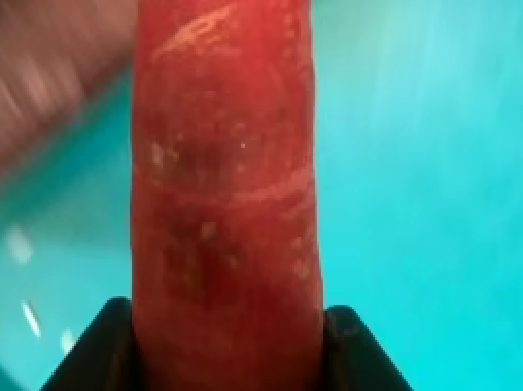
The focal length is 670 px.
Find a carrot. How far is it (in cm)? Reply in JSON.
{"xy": [225, 252], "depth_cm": 7.8}
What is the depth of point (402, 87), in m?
0.195
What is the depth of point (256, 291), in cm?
7.8
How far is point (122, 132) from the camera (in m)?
0.186
